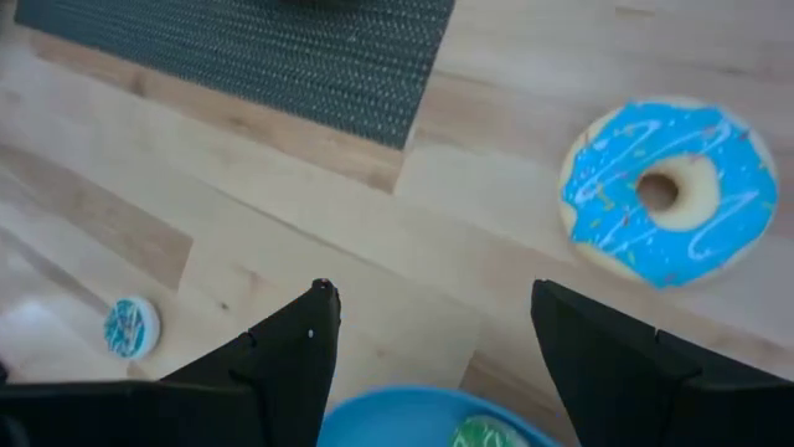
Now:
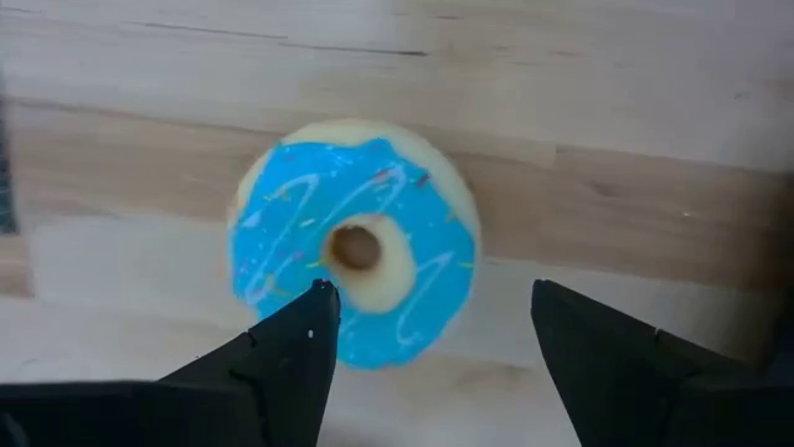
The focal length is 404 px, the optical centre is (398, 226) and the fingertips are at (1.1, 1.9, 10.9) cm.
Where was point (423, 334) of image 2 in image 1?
[714, 254]
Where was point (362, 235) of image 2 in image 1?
[660, 183]
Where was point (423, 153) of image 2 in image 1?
[743, 122]
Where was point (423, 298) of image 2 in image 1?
[720, 225]
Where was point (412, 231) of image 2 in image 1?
[725, 171]
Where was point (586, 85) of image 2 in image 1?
out of view
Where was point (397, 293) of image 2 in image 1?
[697, 217]
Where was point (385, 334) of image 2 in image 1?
[678, 248]
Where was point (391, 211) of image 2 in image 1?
[712, 153]
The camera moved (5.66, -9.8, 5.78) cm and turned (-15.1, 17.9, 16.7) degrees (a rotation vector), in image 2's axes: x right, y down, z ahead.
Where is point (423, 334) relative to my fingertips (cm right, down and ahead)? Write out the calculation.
Match in image 1: (714, 254)
Lens distortion: small
With the camera's turn undone = (714, 254) rotated by (15.1, -17.9, -16.7) degrees = (536, 87)
Parallax in y = 87 - 334 = -247 px
Pixels from centre = 87 - 226 = -139 px
Depth = (focal length * move down - pixels from centre * move ahead) / parallax = (404 * (-9.8) - (-139) * 5.78) / (-247) = (-3959.2 - (-803.42)) / (-247) = -3155.78 / (-247) = 12.8 cm
Right of the camera = (x - centre x) * depth / focal length = (423 - 398) * 12.8 / 404 = 0.8 cm
Down from the camera = (y - centre y) * depth / focal length = (334 - 226) * 12.8 / 404 = 3.4 cm
From the fingertips = (right, down, depth) - fingertips = (0.8, 3.4, 12.8) - (1.1, 1.9, 10.9) = (-0.3, 1.5, 1.9) cm
Between the fingers? no
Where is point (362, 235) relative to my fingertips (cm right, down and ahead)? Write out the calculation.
Match in image 1: (660, 183)
Lens distortion: small
With the camera's turn undone = (660, 183) rotated by (15.1, -17.9, -16.7) degrees = (485, 30)
Parallax in y = 30 - 235 = -205 px
Pixels from centre = 30 - 226 = -196 px
Depth = (focal length * move down - pixels from centre * move ahead) / parallax = (404 * (-9.8) - (-196) * 5.78) / (-205) = (-3959.2 - (-1132.88)) / (-205) = -2826.32 / (-205) = 13.8 cm
Right of the camera = (x - centre x) * depth / focal length = (362 - 398) * 13.8 / 404 = -1.2 cm
Down from the camera = (y - centre y) * depth / focal length = (235 - 226) * 13.8 / 404 = 0.3 cm
From the fingertips = (right, down, depth) - fingertips = (-1.2, 0.3, 13.8) - (1.1, 1.9, 10.9) = (-2.3, -1.6, 2.9) cm
Between the fingers? no
